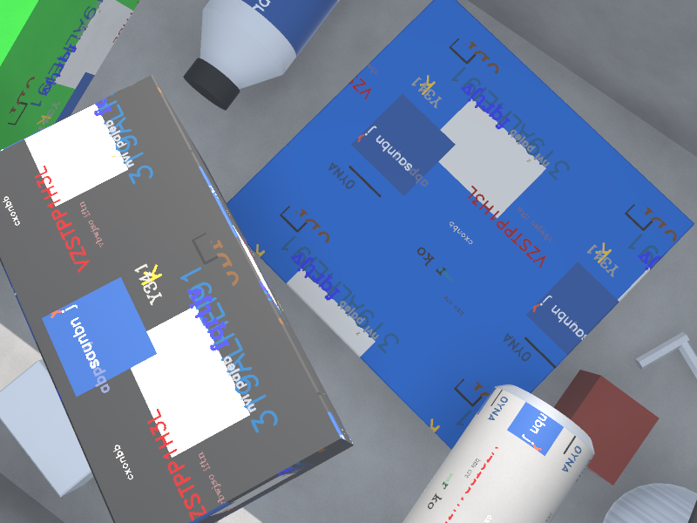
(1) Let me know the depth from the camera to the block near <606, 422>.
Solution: The scene depth at the block near <606, 422> is 41.4cm.
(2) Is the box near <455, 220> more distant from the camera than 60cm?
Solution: no
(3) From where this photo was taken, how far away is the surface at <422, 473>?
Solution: The surface at <422, 473> has a depth from the camera of 44.6cm.
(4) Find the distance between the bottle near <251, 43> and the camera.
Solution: Seen from the camera, the bottle near <251, 43> lies at a depth of 41.9cm.
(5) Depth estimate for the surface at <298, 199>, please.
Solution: The distance between the lens and the surface at <298, 199> is 39.6cm.
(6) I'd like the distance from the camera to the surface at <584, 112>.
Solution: From the viewpoint of this photo, the surface at <584, 112> is 46.4cm away.
